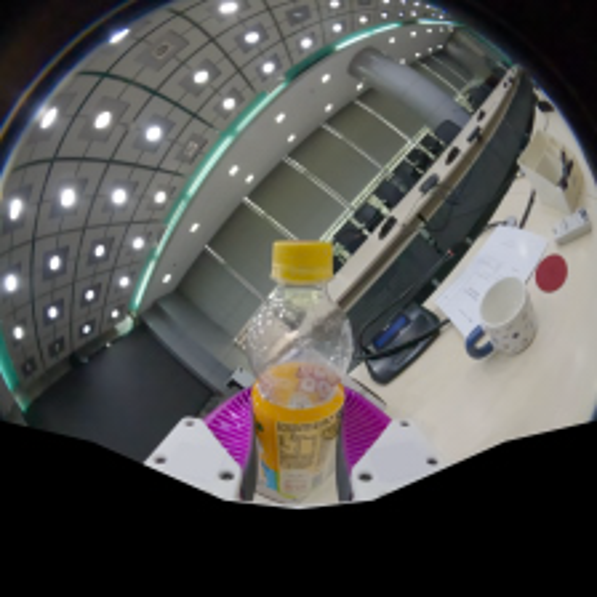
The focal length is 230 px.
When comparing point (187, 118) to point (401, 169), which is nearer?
point (187, 118)

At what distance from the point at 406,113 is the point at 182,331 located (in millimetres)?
7773

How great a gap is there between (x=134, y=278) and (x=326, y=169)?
449.4 cm

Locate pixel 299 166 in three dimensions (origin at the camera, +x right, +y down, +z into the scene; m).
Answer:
(0.021, -2.963, 4.678)

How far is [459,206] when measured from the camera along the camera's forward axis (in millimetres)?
1435

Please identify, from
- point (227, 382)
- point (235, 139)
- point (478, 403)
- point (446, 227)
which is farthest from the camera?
point (227, 382)

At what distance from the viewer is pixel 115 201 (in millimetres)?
1654

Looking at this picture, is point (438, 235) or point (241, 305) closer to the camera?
point (438, 235)

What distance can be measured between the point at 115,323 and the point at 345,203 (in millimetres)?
5322

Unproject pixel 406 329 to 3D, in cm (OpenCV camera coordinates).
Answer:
(25.4, 7.4, 50.6)

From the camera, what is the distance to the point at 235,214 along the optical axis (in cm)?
484.1

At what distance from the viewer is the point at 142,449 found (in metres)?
2.363

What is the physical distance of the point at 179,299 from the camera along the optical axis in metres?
4.810

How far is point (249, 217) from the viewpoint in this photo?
485.3cm

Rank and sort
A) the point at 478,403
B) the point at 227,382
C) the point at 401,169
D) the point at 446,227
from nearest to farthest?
the point at 478,403, the point at 446,227, the point at 227,382, the point at 401,169

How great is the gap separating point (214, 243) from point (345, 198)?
10.187 feet

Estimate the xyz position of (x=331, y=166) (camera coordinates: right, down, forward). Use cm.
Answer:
(74.9, -298.4, 467.2)

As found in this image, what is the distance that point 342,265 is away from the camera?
4561mm

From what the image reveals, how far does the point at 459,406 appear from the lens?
26.6 centimetres

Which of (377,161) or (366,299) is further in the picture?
(377,161)

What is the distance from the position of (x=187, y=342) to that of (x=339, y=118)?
20.449ft

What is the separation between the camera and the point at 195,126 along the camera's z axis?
184.7cm

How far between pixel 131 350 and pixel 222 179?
3435 millimetres
